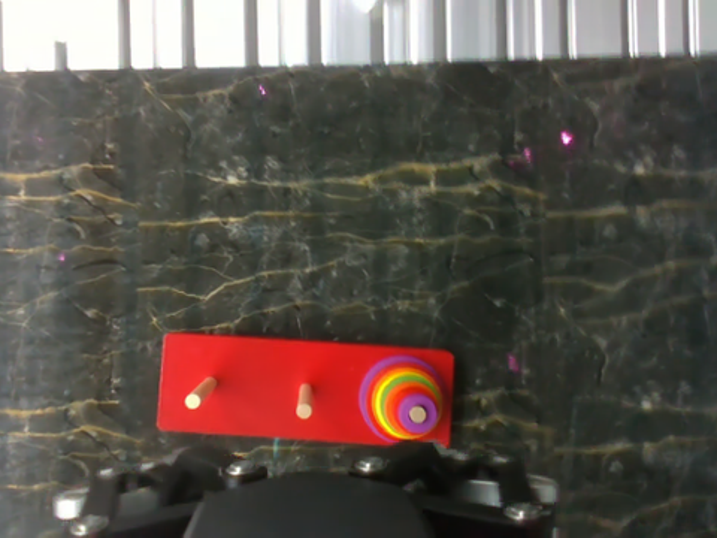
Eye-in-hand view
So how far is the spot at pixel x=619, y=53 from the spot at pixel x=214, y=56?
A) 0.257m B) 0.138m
A
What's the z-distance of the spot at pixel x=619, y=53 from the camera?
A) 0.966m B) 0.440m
B
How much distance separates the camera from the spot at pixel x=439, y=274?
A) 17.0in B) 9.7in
A
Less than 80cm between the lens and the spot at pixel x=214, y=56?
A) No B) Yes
B
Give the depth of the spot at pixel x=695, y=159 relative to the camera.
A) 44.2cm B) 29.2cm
A
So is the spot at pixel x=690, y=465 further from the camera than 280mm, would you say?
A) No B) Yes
B
